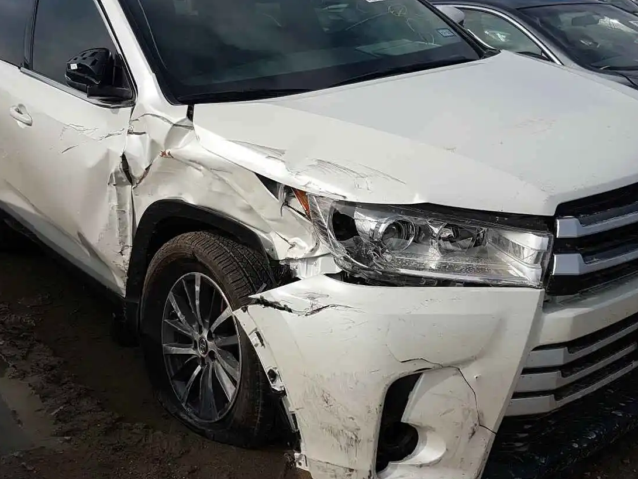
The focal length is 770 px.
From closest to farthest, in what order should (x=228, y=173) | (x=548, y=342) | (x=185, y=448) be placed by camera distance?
(x=548, y=342)
(x=228, y=173)
(x=185, y=448)

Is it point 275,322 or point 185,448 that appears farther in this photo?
point 185,448

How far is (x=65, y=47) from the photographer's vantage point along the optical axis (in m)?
3.63

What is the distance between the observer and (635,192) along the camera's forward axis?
2363 millimetres

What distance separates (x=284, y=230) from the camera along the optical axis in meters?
2.37

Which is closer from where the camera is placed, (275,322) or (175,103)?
(275,322)

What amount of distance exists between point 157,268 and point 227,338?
0.42 meters

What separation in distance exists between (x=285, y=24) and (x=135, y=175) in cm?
96

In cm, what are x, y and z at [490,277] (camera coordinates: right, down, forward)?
(48, 11, 215)

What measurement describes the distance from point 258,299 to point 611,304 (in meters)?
1.03

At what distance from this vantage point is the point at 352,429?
2.23 meters

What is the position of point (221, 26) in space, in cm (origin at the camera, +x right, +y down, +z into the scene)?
(-41, -89, 322)

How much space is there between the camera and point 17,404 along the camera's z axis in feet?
11.2

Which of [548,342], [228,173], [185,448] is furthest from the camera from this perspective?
[185,448]

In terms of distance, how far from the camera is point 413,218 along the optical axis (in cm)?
219

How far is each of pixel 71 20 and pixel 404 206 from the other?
220cm

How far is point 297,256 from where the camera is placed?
7.65 feet

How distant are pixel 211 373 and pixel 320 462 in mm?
699

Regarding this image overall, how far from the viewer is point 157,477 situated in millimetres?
2840

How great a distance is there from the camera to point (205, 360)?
9.51 ft

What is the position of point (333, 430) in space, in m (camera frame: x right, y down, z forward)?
(0.04, 0.55, 2.27)

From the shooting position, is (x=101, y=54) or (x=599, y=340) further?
(x=101, y=54)

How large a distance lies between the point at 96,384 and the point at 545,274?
2230 mm
